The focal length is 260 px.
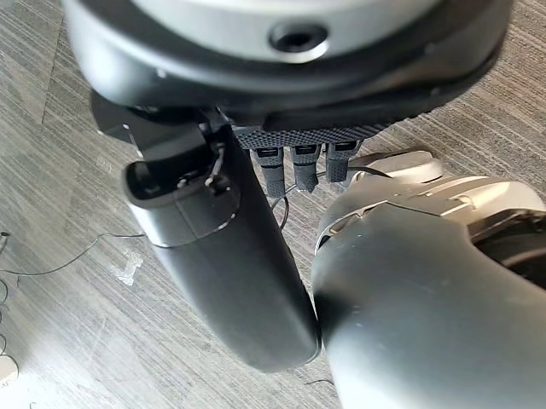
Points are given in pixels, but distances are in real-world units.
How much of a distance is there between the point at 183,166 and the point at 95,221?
39.37 inches

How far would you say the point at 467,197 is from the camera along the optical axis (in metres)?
0.106

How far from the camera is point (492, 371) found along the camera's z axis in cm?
5.0

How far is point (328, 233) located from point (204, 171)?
0.105 m

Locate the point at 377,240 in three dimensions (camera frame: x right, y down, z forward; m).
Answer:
(0.043, 0.012, 0.104)

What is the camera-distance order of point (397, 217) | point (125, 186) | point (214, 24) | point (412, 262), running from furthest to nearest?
point (397, 217) → point (412, 262) → point (125, 186) → point (214, 24)

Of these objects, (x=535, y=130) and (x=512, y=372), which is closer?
(x=512, y=372)

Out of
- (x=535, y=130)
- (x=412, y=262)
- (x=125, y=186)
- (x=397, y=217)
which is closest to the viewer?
(x=125, y=186)

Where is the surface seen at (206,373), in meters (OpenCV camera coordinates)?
(-0.218, 0.547, 0.869)

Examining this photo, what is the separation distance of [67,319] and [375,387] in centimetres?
139.1

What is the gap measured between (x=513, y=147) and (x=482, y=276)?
2.076 ft

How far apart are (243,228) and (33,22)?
1181mm

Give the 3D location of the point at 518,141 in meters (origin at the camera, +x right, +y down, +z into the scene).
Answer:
(0.488, -0.140, 0.504)

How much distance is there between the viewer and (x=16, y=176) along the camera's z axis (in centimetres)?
97.1

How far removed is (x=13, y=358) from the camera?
1.342 m

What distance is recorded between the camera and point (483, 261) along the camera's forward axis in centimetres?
7.0

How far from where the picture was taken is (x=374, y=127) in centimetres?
9.6

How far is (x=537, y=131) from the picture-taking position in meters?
0.491

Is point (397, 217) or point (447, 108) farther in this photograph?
point (447, 108)

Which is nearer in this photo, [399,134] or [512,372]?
[512,372]

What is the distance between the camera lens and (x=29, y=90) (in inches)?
33.34

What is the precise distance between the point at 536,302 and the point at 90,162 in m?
1.011

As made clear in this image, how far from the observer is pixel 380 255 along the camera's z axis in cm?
9.5
